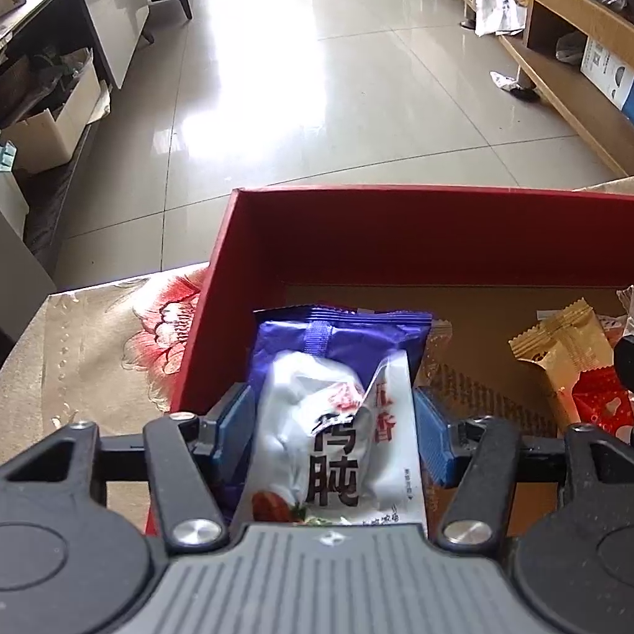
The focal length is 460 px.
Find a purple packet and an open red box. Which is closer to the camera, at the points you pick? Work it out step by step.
Purple packet: pixel (340, 338), depth ≈ 18.5 cm
Open red box: pixel (452, 230), depth ≈ 23.5 cm
Depths: 18.5 < 23.5
Closer to the camera: purple packet
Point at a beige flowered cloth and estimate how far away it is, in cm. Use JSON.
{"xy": [98, 354], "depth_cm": 26.0}
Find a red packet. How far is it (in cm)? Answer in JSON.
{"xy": [601, 403], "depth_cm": 17.0}
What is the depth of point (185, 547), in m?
0.057
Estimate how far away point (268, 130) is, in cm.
86.4
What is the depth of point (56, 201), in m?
0.588
